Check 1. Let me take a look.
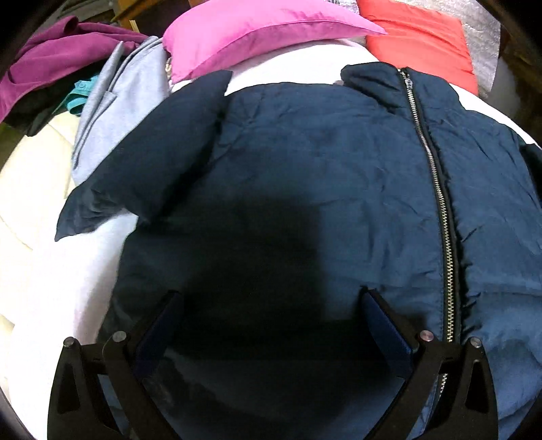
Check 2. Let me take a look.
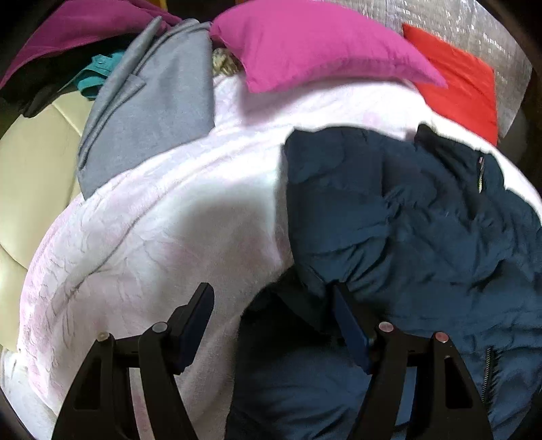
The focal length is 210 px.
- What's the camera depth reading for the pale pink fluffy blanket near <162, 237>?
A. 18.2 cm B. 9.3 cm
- A
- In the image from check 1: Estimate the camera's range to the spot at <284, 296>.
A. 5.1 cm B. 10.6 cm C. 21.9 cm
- B
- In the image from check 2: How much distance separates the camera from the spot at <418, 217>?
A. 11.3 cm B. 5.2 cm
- A
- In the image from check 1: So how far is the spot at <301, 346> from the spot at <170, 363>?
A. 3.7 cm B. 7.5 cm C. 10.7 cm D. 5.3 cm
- B
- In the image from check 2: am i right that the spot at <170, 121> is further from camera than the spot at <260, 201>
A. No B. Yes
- B
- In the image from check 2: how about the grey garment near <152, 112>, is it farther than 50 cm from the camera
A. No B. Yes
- A
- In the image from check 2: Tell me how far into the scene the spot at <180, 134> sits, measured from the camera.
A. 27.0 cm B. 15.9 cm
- A
